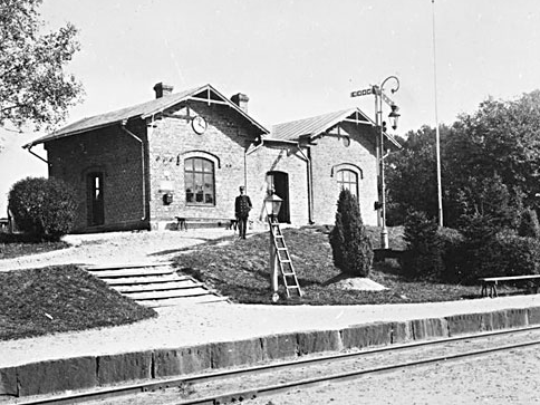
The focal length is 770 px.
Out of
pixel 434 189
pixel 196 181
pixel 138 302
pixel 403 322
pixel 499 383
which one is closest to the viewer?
pixel 499 383

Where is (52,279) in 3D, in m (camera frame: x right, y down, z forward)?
(-4.27, 1.52, 15.01)

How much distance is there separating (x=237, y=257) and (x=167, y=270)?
2594 millimetres

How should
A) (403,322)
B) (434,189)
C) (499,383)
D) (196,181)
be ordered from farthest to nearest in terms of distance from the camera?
(434,189), (196,181), (403,322), (499,383)

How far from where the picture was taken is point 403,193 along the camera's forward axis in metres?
51.2

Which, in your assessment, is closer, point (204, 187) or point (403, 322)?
point (403, 322)

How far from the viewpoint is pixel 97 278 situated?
629 inches

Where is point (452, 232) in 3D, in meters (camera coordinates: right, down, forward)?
(5.79, 0.96, 24.47)

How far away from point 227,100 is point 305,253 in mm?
8903

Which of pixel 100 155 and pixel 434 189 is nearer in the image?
pixel 100 155

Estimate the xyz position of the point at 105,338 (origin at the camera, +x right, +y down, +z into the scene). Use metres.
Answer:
(-2.48, 2.05, 11.50)

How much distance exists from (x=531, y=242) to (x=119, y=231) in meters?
13.9

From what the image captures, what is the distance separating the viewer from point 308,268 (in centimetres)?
2053

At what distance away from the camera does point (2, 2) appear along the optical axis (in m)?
23.2

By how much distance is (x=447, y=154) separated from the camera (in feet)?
136

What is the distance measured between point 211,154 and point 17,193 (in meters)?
9.13

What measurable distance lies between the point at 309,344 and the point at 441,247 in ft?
39.8

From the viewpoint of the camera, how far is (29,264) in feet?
57.1

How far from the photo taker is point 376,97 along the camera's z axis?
83.2 feet

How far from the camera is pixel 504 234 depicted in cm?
2251

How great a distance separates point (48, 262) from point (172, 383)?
399 inches

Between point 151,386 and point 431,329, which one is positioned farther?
point 431,329

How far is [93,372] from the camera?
8902 millimetres
